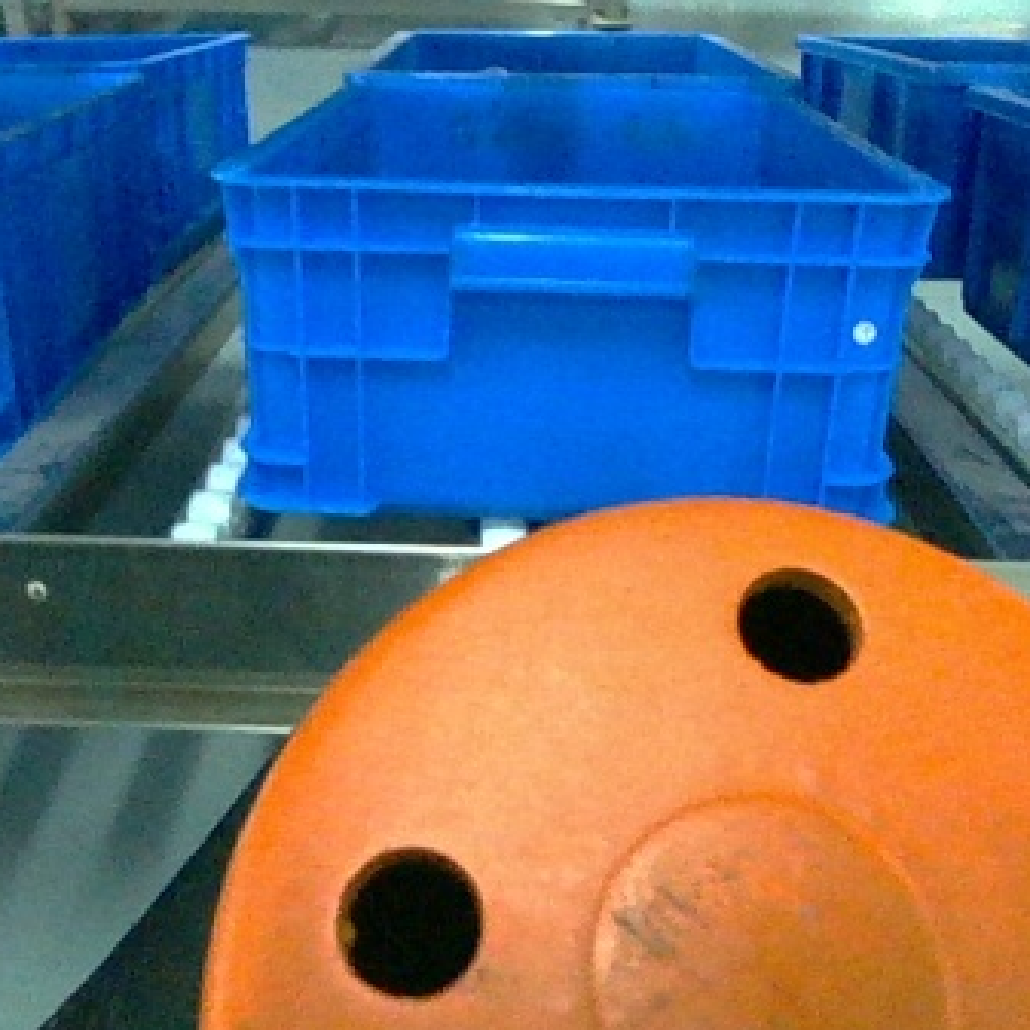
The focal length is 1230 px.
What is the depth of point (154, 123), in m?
0.987
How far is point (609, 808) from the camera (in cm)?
7.6
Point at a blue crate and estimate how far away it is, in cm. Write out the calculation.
Location: (539, 294)
Edges: (246, 297), (906, 297)
Span in the image = 906 − 246 = 660 px
Actual span ≈ 29.1 cm
Distance = focal length × actual span / span in the image = 1230 × 29.1 / 660 = 54.2 cm
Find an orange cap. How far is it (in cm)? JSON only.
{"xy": [722, 826], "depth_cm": 7.4}
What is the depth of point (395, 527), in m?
0.626
